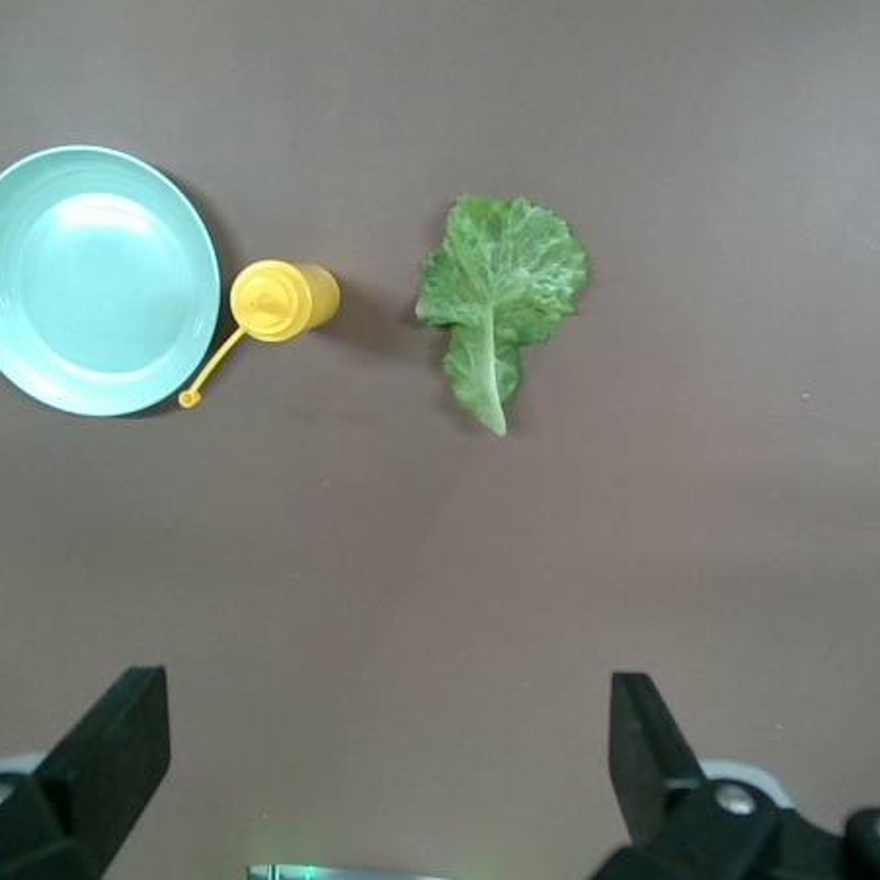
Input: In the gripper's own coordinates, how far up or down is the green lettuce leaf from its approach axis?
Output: You need 11.5 cm up.
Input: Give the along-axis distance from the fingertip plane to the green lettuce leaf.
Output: That'd be 40.7 cm.
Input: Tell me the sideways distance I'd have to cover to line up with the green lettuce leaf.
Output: For the green lettuce leaf: 5.8 cm right.
